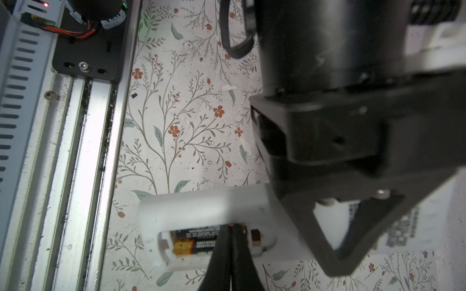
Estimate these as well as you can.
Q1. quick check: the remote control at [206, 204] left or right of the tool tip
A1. left

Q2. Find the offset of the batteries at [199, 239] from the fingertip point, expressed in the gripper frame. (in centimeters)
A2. left: 1.9 centimeters; down: 0.8 centimeters; forward: 0.3 centimeters

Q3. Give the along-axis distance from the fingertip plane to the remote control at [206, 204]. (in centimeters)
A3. 0.7 centimeters

